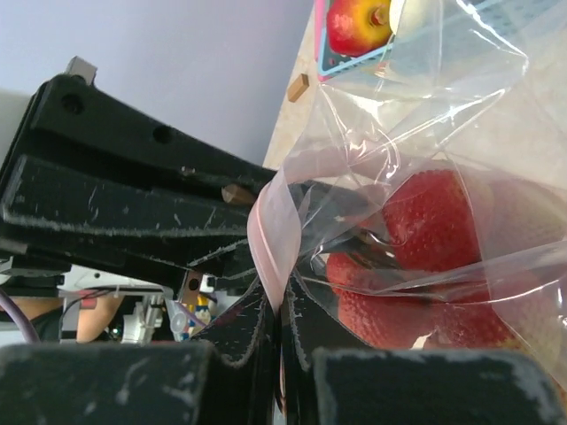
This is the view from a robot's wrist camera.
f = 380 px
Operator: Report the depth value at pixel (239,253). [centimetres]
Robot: 16.3 cm
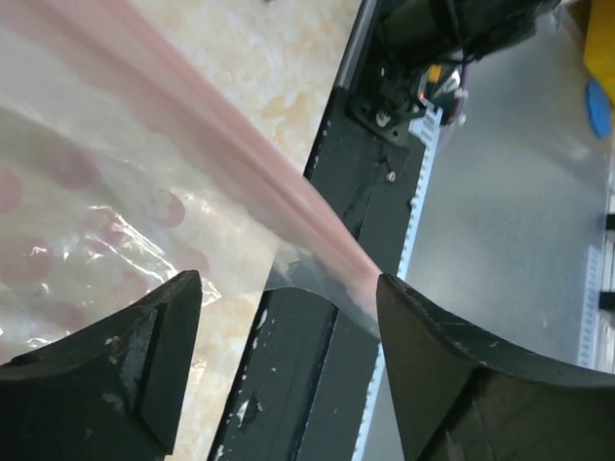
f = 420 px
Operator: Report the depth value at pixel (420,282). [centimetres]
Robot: 40.1 cm
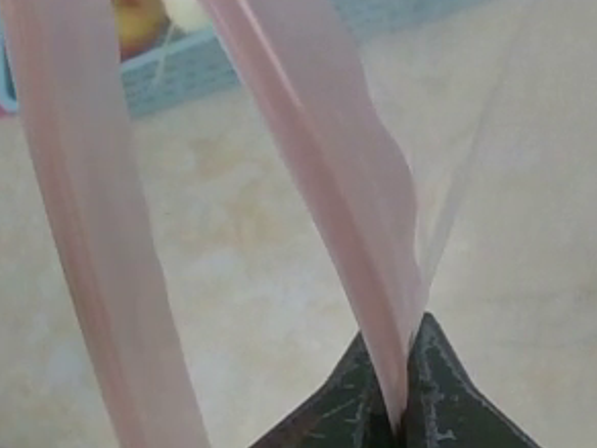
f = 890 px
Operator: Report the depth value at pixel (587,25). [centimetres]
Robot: 40.5 cm
